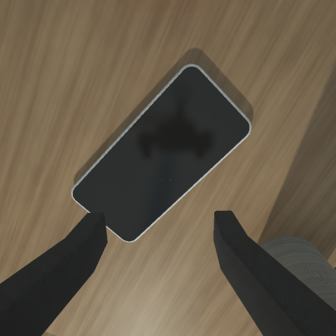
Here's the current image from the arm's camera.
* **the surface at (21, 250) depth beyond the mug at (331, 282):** 3 inches.
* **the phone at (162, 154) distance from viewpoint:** 8 inches.
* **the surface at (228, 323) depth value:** 11 inches.
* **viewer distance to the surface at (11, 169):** 9 inches.
